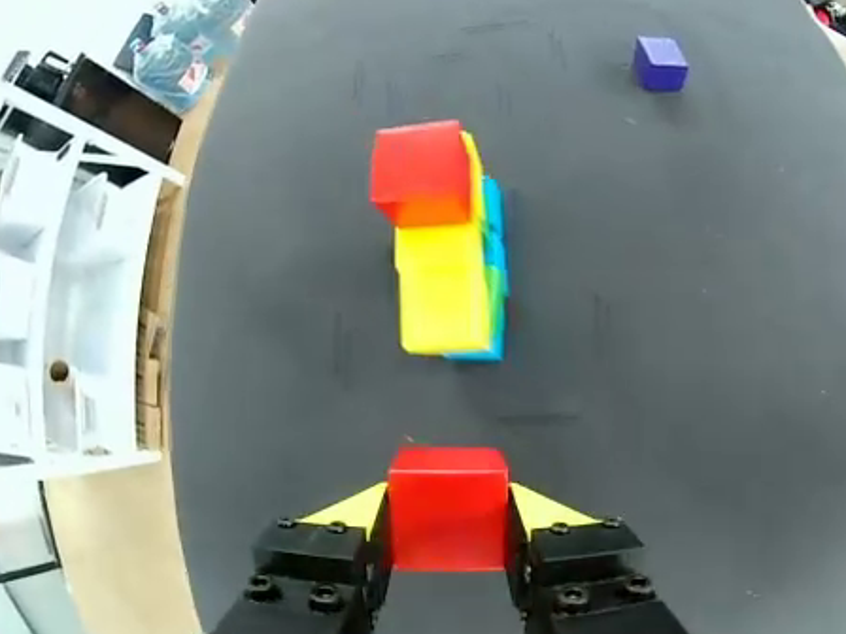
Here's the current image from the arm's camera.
the yellow cube at 442,300 est. width (millimetres): 34
camera depth of the purple cube at 661,66 (millimetres): 193
the red cube at 418,161 distance from the purple cube at 661,66 (millimetres): 210
